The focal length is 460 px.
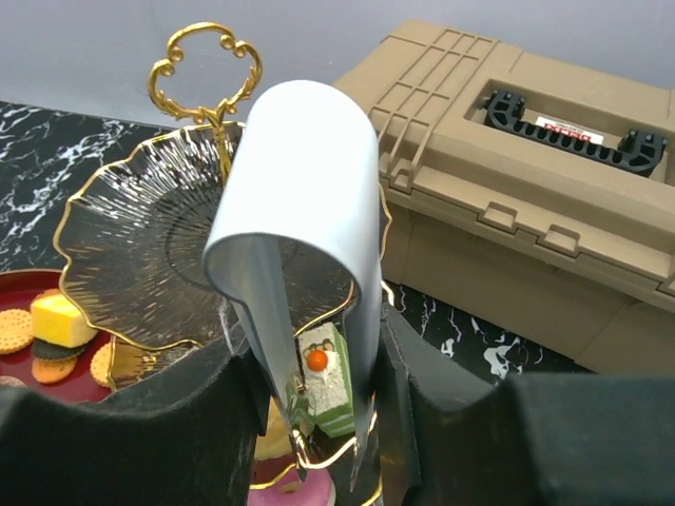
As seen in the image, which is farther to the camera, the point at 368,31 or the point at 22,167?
the point at 22,167

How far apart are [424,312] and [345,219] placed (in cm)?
44.5

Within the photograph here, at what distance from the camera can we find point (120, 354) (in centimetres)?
31.8

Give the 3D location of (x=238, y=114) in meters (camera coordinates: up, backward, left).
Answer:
(0.212, -0.706, 0.151)

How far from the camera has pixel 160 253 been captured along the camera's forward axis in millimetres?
235

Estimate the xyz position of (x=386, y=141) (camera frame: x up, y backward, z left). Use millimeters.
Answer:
(93, -385, -41)

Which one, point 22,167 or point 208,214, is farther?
point 22,167

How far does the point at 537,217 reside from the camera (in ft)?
1.147

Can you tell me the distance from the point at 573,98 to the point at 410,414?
431 millimetres

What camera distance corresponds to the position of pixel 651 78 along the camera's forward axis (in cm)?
53.1

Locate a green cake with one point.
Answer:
(327,385)

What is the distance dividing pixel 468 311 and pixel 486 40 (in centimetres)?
28.9

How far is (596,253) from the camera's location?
1.091 ft

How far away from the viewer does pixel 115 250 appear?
0.230 m

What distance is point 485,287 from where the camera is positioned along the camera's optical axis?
17.83 inches

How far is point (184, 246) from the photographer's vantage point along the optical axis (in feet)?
0.789

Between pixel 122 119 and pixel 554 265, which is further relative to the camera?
pixel 122 119

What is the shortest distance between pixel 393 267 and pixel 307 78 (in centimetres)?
31.3
